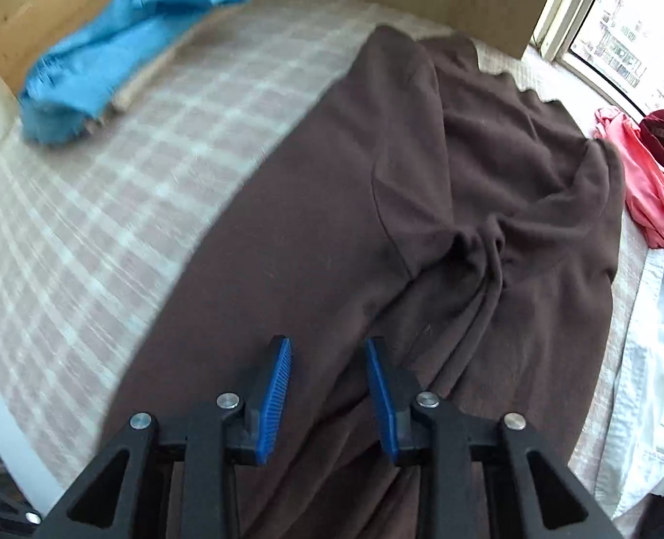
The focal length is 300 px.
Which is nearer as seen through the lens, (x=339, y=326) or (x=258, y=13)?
(x=339, y=326)

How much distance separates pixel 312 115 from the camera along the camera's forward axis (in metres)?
0.176

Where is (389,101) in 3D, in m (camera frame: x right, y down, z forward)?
(0.038, -0.109, 0.169)

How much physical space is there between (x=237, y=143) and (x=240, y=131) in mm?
13

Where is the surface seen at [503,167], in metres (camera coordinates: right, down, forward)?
(0.117, -0.069, 0.169)

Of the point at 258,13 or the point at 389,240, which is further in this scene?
the point at 258,13

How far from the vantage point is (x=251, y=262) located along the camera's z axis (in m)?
0.139

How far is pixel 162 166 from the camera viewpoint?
0.624 ft

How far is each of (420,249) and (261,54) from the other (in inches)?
10.27

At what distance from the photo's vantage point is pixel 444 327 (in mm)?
129

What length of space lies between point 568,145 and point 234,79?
314 mm

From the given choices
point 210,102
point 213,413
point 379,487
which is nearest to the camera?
point 213,413

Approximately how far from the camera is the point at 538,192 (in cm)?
17.2

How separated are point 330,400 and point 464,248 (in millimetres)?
99

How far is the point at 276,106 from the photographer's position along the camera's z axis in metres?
0.210

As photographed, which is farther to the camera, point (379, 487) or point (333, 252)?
point (333, 252)

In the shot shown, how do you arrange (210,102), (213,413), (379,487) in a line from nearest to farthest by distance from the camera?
1. (213,413)
2. (379,487)
3. (210,102)

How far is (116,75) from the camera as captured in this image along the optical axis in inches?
6.85

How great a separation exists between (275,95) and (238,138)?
0.056 metres

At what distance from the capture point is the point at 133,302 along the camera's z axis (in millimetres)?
156

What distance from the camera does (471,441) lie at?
6.2cm

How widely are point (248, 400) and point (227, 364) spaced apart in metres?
0.053

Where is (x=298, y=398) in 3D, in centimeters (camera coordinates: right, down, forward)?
(-1.3, 5.2, 11.1)
